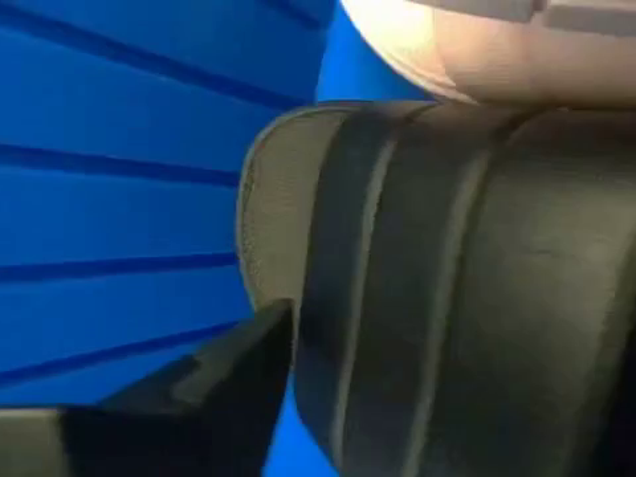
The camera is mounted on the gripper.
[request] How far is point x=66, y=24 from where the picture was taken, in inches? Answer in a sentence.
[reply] Looking through the camera, point x=66, y=24 is about 4.4 inches away.
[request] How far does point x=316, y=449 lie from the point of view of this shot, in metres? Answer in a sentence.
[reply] The z-distance from the camera to point x=316, y=449 is 0.171 metres.
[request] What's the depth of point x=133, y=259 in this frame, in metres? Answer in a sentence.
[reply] In camera coordinates, point x=133, y=259 has a depth of 0.143 metres.
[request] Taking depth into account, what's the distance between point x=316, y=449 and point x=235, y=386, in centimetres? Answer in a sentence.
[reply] The segment joining point x=316, y=449 and point x=235, y=386 has a length of 11.8 centimetres.
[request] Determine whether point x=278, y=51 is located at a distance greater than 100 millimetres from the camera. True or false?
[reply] True
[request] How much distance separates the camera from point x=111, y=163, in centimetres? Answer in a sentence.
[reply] From the lens, point x=111, y=163 is about 12.9 centimetres away.
